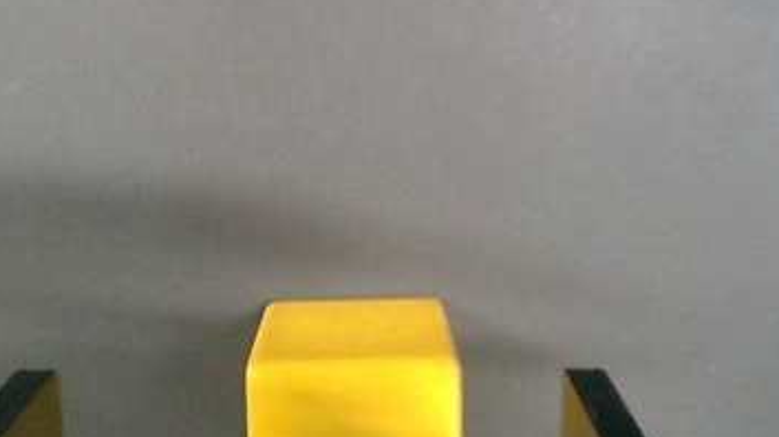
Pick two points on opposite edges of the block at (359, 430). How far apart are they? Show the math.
True span ~ 5.0 cm
Endpoints: (245, 434), (462, 428)
Apparent span = sqrt((462 - 245)**2 + (434 - 428)**2) = 217 px
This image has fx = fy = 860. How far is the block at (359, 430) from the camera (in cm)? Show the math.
Distance from the camera = focal length * true span / apparent span = 860 * 5.0 / 217 = 19.8 cm
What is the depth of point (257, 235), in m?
0.245
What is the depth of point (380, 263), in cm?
24.6
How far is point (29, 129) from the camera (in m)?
0.243
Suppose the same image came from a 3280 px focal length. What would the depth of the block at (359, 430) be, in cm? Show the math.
Distance from the camera = focal length * true span / apparent span = 3280 * 5.0 / 217 = 75.6 cm
